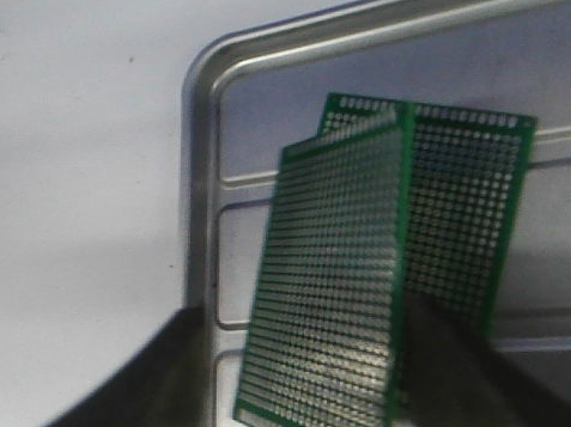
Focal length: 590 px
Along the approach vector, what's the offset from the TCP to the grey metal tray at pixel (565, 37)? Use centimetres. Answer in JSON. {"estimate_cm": 6.9}
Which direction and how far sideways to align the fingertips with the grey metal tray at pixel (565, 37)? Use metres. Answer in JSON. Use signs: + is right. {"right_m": 0.071}
